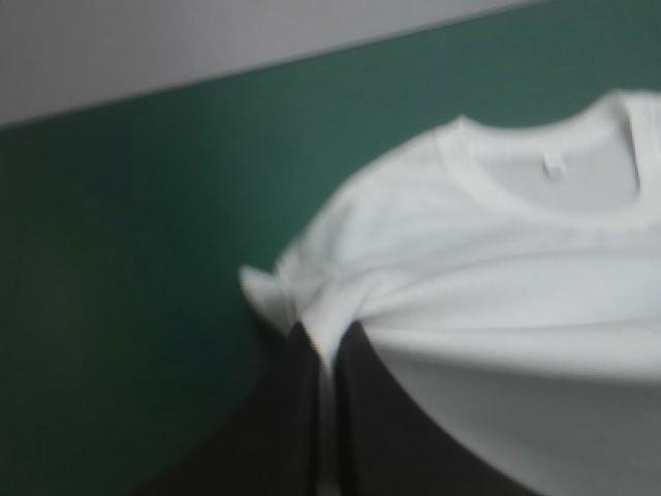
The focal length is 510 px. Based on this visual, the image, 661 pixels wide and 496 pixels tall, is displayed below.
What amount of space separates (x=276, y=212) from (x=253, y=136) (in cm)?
7.4

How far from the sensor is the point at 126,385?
14.03 inches

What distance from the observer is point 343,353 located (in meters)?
0.098

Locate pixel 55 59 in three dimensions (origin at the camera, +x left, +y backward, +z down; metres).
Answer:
(0.240, -0.457, -0.145)

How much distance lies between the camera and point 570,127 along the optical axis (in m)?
0.413

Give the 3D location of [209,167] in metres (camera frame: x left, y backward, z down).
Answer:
(0.097, -0.424, -0.045)

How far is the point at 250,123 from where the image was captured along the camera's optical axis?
1.446 feet

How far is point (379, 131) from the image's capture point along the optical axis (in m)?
0.435

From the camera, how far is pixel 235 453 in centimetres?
6.7

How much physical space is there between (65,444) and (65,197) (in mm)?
185

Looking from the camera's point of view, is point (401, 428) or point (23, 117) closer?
point (401, 428)

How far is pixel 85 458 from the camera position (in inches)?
13.08

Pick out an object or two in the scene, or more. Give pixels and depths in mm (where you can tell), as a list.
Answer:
- T-shirt (497,259)
- small white label (554,166): 382 mm
- ribbed collar (537,195)

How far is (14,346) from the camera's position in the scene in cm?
36.8

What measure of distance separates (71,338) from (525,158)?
0.361 metres

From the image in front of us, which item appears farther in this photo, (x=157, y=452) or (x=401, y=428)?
(x=157, y=452)

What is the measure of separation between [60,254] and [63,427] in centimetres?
12.6
